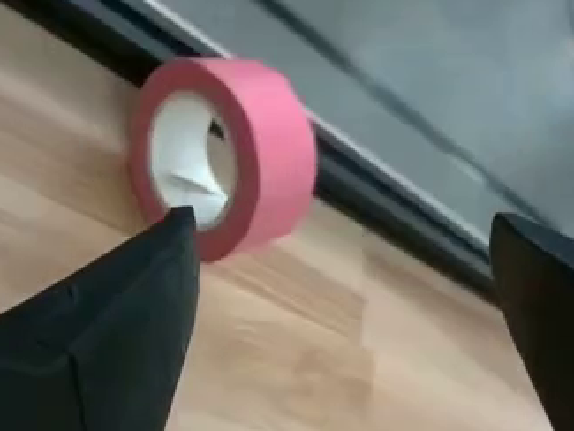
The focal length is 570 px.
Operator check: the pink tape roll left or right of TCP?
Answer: left
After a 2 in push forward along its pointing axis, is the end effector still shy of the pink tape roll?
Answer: Yes
